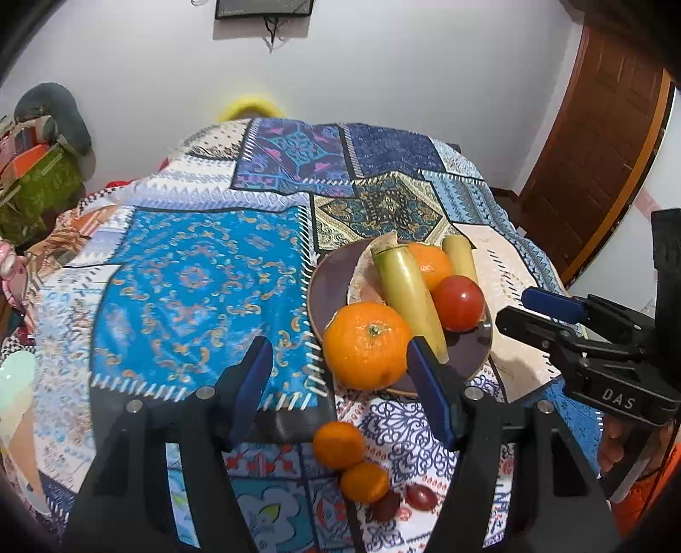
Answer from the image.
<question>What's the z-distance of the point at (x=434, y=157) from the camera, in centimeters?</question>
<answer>50.7</answer>
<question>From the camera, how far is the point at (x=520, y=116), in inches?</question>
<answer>51.0</answer>
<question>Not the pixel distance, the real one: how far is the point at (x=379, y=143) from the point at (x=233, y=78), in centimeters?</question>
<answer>86.8</answer>
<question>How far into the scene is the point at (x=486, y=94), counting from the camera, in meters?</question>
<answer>1.146</answer>
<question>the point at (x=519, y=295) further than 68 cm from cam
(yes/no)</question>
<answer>No.</answer>
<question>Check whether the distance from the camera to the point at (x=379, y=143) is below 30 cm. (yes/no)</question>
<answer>No.</answer>
